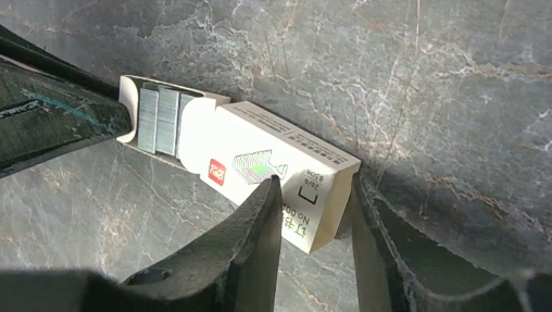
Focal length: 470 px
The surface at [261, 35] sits 18 centimetres from the camera.
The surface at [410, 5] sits 14 centimetres from the camera.
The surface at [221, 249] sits 9 centimetres from the camera.
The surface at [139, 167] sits 23 centimetres from the camera.
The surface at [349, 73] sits 15 centimetres from the camera.
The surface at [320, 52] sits 16 centimetres from the camera.
